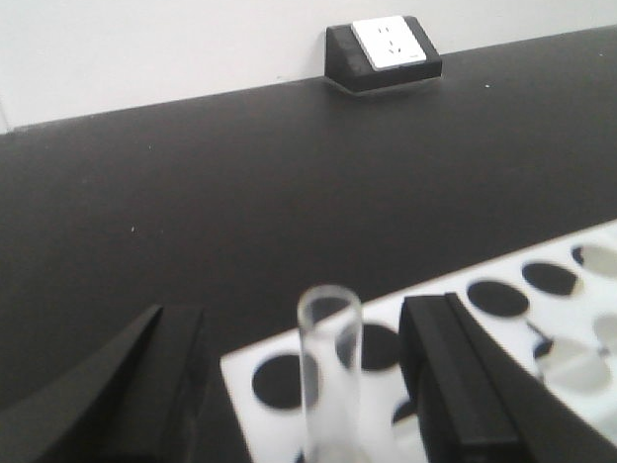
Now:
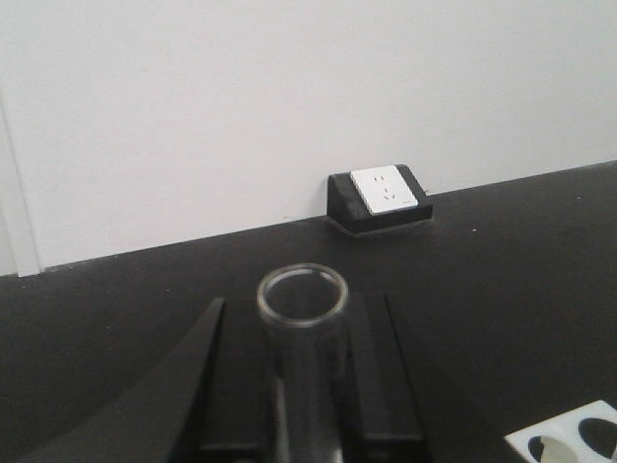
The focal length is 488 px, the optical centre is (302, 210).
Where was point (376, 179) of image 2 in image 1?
[380, 30]
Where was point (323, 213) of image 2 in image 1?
[321, 72]
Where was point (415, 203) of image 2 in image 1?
[423, 57]
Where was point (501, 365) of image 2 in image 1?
[516, 211]
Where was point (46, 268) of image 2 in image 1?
[16, 127]
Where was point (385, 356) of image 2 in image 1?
on the gripper
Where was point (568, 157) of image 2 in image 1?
[592, 14]
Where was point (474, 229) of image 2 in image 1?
[487, 85]
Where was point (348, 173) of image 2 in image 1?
[349, 25]
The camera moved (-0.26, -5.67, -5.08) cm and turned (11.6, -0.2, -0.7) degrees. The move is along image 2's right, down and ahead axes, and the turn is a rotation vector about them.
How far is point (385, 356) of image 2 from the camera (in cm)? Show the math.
Match in image 1: it moves with the camera, so can't triangulate
Depth ≈ 9.4 cm
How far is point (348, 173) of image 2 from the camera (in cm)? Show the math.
Match in image 1: (349, 25)
Lens distortion: small
Without the rotation = (349, 25) rotated by (-11.6, 0.2, 0.7) degrees = (350, 132)
Parallax in y = 132 - 173 = -41 px
Pixels from centre = 132 - 210 = -78 px
Depth = (focal length * move down - pixels from centre * move ahead) / parallax = (488 * (-5.67) - (-78) * (-5.08)) / (-41) = (-2766.96 - 396.24) / (-41) = -3163.2 / (-41) = 77.2 cm
